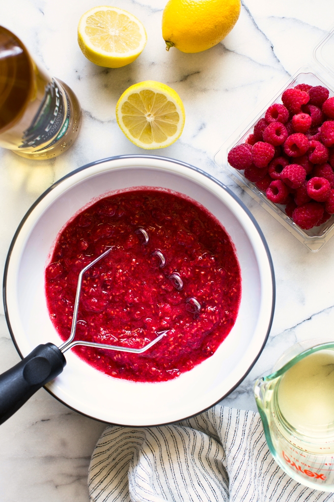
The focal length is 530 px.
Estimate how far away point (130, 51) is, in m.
0.451
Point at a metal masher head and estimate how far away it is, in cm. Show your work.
Pixel: (95, 344)
Endpoints: (77, 279), (133, 353)
Span in the image = √((133 - 77)² + (353 - 279)²) = 93 px
Physical span ≈ 7.8 cm
Distance = focal length · physical span / span in the image = 530 · 7.8 / 93 = 44.5 cm
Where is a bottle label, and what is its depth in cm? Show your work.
Pixel: (47, 119)
Endpoints: (36, 150), (60, 90)
Span in the image = √((60 - 36)² + (150 - 90)²) = 65 px
Physical span ≈ 5.2 cm
Distance = focal length · physical span / span in the image = 530 · 5.2 / 65 = 42.4 cm
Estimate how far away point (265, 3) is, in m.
0.481
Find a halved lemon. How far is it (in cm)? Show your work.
Pixel: (151, 114)
Endpoints: (123, 92), (178, 137)
Span in the image = √((178 - 123)² + (137 - 92)²) = 71 px
Physical span ≈ 6.1 cm
Distance = focal length · physical span / span in the image = 530 · 6.1 / 71 = 45.5 cm
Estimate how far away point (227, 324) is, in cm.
45.8
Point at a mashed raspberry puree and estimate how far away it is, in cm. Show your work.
Pixel: (145, 283)
Endpoints: (57, 243), (233, 323)
Span in the image = √((233 - 57)² + (323 - 243)²) = 193 px
Physical span ≈ 16.9 cm
Distance = focal length · physical span / span in the image = 530 · 16.9 / 193 = 46.4 cm
